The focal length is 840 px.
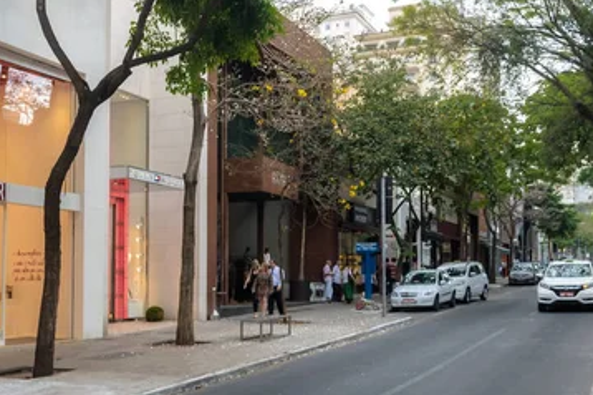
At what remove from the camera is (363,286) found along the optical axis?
38.1 meters

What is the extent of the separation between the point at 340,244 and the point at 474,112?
901 cm

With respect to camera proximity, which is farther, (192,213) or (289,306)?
(289,306)

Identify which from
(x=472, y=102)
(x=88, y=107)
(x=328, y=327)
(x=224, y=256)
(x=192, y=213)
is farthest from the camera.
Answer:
(x=472, y=102)

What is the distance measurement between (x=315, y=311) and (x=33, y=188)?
43.6ft

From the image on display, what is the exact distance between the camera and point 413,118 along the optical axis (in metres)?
29.4

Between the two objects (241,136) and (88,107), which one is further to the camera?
(241,136)

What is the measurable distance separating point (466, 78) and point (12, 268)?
16952mm

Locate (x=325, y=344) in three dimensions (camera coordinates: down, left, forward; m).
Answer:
(3.11, -0.61, 17.88)

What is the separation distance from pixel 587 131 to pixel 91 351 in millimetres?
22157

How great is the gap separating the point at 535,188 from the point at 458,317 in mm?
40064

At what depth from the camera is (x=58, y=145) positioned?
724 inches

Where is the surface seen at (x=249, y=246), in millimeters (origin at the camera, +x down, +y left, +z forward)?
(1906, 1850, 32688)

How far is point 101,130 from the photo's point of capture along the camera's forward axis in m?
19.0

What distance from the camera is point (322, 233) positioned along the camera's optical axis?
3540 cm

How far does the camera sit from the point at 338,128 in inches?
1149

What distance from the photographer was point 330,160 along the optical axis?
2931 cm

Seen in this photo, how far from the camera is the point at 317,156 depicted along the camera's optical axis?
29.5 metres

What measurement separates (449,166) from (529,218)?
133 ft

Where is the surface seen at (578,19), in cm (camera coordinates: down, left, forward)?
(-542, -859, 2555)

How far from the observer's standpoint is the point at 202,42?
563 inches

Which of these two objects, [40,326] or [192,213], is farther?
[192,213]

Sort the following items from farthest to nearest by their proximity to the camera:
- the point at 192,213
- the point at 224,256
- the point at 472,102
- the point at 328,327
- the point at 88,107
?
the point at 472,102 → the point at 224,256 → the point at 328,327 → the point at 192,213 → the point at 88,107
